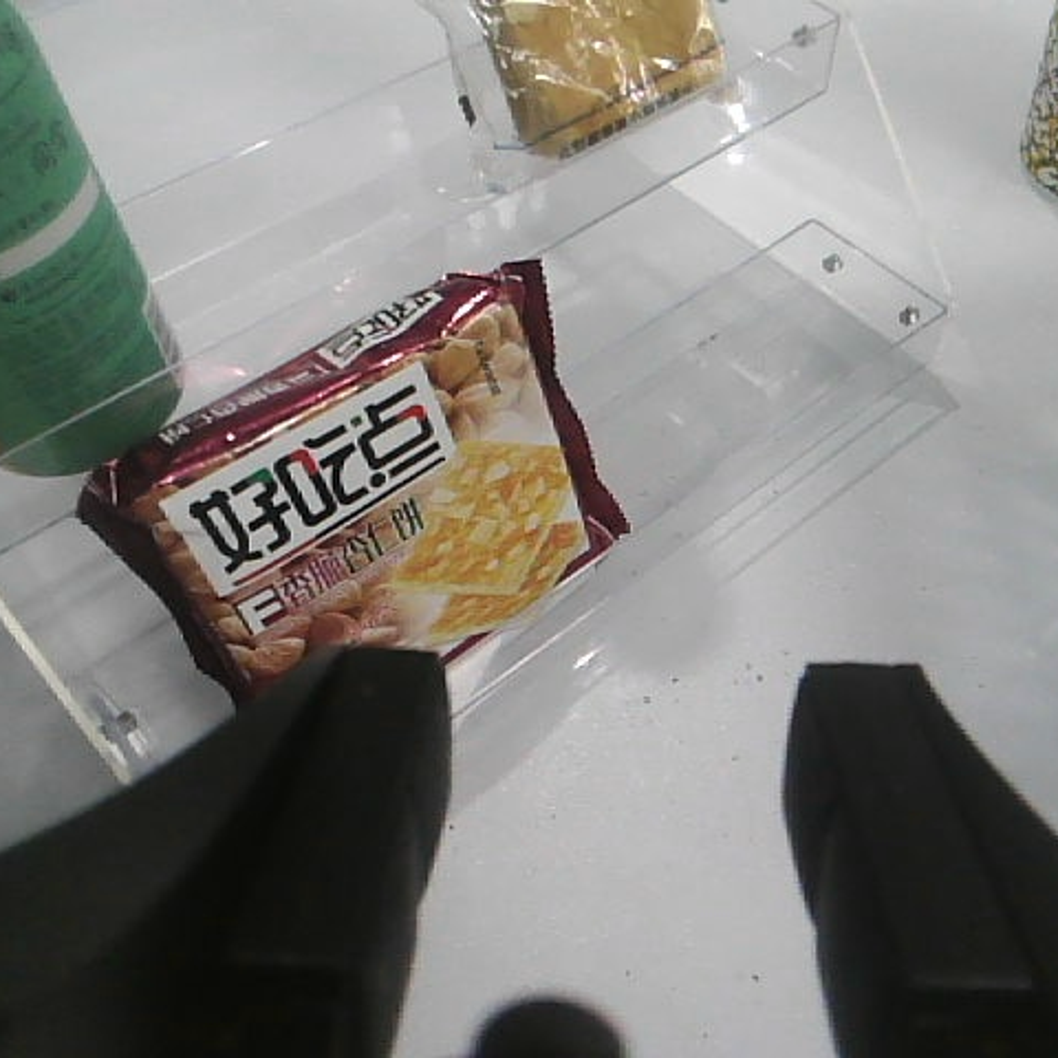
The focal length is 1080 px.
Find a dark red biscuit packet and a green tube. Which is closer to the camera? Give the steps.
Dark red biscuit packet: at (371, 497), depth ≈ 31.7 cm
Green tube: at (20, 243), depth ≈ 26.0 cm
Compare the depths: 26.0 < 31.7
Closer to the camera: green tube
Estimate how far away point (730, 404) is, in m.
0.466
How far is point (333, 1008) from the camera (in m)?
0.076
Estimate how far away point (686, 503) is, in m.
0.434
